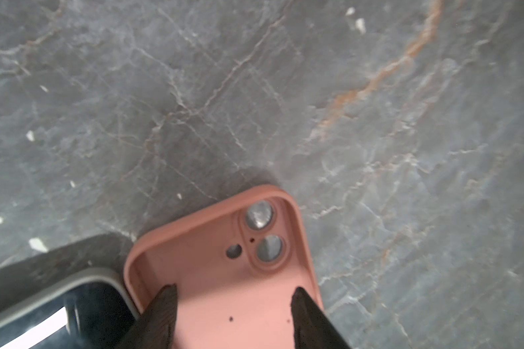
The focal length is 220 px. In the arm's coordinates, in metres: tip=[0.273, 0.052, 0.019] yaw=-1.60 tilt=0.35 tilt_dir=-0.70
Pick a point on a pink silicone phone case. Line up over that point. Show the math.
Pink silicone phone case: pixel (233, 327)
Spot straight below the gripper: (226, 279)
Gap right in the picture ~ 0.003 m
Gap up in the picture ~ -0.026 m
Picture right, in the arm's axes = (cos(yaw), sin(yaw)) = (cos(-1.60), sin(-1.60)) = (-0.029, -1.000)
Picture up, in the arm's axes = (-sin(yaw), cos(yaw)) = (1.000, -0.029)
Move = gap right * picture right + gap up * picture up = 0.003 * (-0.029, -1.000) + (-0.026) * (1.000, -0.029) = (-0.026, -0.002) m
Goal = tip + move = (0.273, 0.052) + (-0.026, -0.002) = (0.247, 0.050) m
Distance to move = sqrt((-0.026)**2 + (-0.002)**2) = 0.026 m
Lined up before the move (within 0.02 m)? 0.026 >= 0.02, so no
